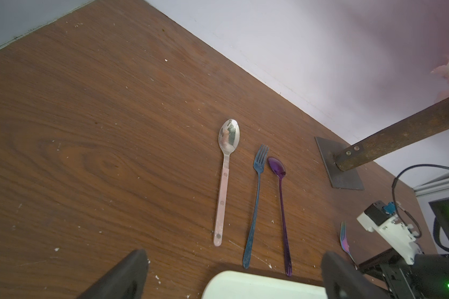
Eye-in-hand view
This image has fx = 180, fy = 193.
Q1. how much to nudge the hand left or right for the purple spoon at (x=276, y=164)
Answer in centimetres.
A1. 9.5 cm right or so.

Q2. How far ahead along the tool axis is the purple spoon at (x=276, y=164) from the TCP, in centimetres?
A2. 27.6 cm in the pointing direction.

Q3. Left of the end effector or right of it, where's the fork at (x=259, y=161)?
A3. right

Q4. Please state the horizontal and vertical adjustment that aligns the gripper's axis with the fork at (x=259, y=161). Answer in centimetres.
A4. It's 5.9 cm right and 10.2 cm down in the gripper's frame.

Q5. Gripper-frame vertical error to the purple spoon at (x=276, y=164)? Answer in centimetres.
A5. Shift 11.1 cm down.

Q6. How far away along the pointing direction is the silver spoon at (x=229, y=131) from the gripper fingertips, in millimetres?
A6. 270 mm.

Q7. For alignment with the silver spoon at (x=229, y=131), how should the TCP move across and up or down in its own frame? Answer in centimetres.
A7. You'd move 0.5 cm left and 3.7 cm down.

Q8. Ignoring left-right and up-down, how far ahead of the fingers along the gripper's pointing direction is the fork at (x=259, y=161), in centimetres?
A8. 27.3 cm or so.

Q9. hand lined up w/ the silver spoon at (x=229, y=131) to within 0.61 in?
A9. No.

